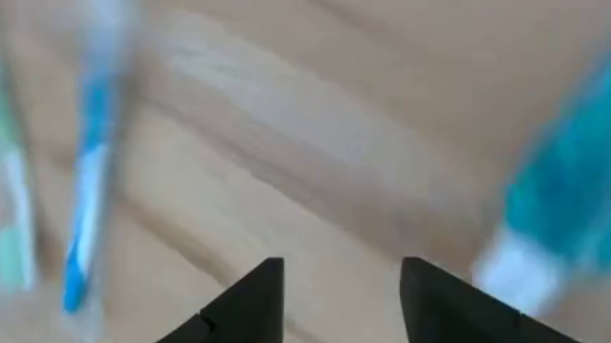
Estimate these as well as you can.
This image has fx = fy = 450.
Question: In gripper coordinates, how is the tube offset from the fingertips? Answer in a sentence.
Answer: The end effector reaches the tube with its fingertips after moving 8.4 centimeters to the right, 1.2 centimeters up and 3.3 centimeters forward.

